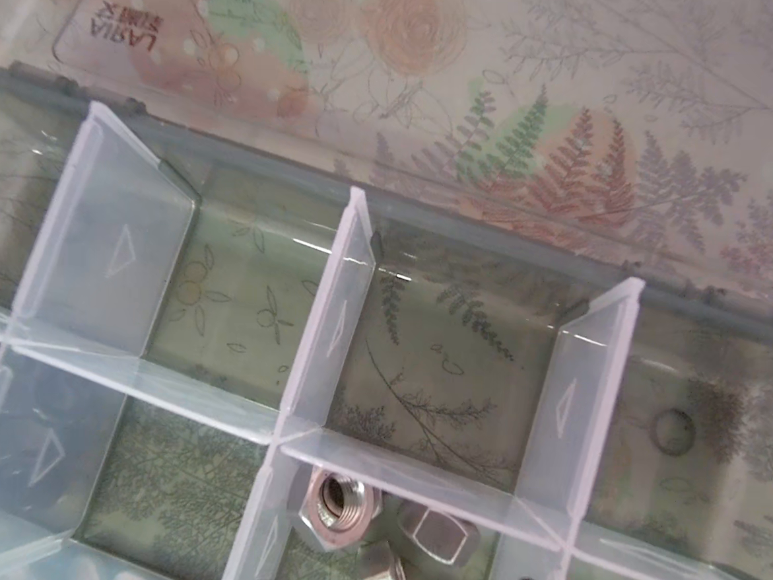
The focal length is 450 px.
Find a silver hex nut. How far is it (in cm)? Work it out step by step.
Location: (338, 510)
Edge pixels: (302, 502), (368, 527)
Size in pixels = √((368 - 302)² + (527 - 502)²) = 71 px
True size ≈ 2.2 cm
Depth = focal length × true size / size in pixels = 450 × 2.2 / 71 = 13.9 cm
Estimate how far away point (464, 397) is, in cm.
16.3
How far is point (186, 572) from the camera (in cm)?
16.0
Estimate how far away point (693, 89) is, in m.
0.173
